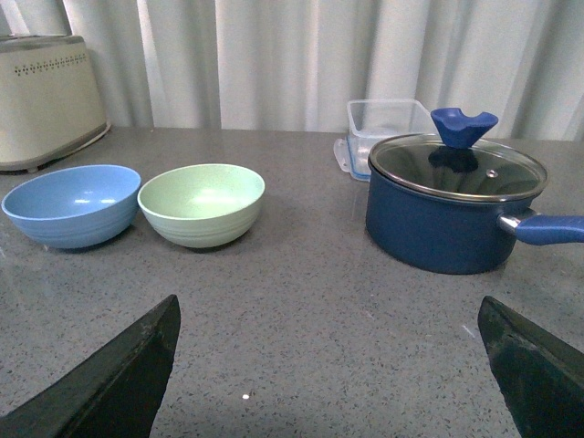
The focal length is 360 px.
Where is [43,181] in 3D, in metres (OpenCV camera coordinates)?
(-0.285, -0.048, 0.412)

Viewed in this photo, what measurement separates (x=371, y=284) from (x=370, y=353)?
8.2 cm

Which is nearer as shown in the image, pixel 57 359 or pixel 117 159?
pixel 57 359

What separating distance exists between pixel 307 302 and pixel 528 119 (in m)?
0.70

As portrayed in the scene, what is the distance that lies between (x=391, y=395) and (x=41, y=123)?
614 mm

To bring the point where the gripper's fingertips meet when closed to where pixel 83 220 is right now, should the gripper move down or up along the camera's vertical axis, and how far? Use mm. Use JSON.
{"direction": "up", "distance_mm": 25}

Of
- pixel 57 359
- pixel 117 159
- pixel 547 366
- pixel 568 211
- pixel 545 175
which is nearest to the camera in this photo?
pixel 547 366

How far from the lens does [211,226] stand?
13.56 inches

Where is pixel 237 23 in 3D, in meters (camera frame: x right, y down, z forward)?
(-0.101, -0.369, 0.665)

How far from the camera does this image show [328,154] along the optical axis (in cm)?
63.6

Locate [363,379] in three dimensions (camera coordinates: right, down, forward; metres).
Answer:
(0.050, 0.109, 0.253)

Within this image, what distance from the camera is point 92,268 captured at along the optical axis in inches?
14.19

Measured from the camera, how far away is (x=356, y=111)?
0.71 m

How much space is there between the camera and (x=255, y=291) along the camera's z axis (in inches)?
13.06

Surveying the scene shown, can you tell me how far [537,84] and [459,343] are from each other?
0.67 m

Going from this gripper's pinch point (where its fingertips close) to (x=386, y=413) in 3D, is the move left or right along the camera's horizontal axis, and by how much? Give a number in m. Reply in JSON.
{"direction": "right", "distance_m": 0.052}

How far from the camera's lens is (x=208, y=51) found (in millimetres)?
718

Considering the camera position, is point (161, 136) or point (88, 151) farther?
point (161, 136)

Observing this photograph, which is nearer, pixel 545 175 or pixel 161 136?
pixel 545 175

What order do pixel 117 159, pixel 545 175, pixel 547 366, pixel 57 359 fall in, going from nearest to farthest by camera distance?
pixel 547 366 < pixel 57 359 < pixel 545 175 < pixel 117 159

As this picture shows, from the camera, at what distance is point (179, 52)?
2.265 ft

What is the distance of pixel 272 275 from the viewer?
1.153 feet

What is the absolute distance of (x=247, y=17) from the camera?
66.2 centimetres

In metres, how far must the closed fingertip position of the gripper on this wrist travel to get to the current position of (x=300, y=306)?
0.22

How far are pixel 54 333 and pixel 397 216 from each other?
1.029 feet

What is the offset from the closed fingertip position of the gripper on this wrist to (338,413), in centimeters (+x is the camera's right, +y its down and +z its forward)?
(2.1, 10.0, 13.1)

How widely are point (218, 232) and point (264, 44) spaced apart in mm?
494
